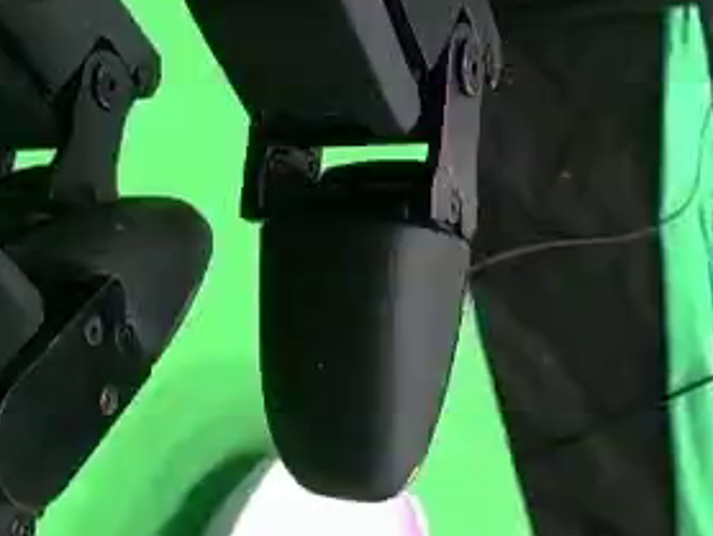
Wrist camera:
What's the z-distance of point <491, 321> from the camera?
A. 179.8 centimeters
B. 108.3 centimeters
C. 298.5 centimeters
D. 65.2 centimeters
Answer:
B.
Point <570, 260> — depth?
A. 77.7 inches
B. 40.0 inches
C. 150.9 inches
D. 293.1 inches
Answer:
B.
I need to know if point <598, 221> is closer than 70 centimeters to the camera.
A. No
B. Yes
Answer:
A.
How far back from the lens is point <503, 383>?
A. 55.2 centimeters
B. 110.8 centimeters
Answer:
B.
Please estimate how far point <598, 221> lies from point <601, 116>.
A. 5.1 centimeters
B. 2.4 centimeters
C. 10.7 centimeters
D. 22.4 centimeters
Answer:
C.
